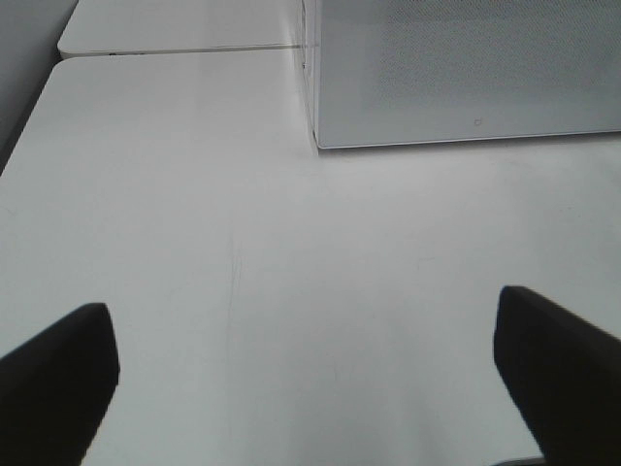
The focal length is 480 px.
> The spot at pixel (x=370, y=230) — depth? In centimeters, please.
46.7 centimeters
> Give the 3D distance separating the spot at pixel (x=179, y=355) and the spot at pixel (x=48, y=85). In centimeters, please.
45.8 centimeters
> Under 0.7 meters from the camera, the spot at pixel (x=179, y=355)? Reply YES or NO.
YES
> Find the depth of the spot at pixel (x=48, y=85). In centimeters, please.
64.8 centimeters
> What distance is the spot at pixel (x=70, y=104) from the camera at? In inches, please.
24.3 inches
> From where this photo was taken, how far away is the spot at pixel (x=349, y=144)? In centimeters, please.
52.1 centimeters
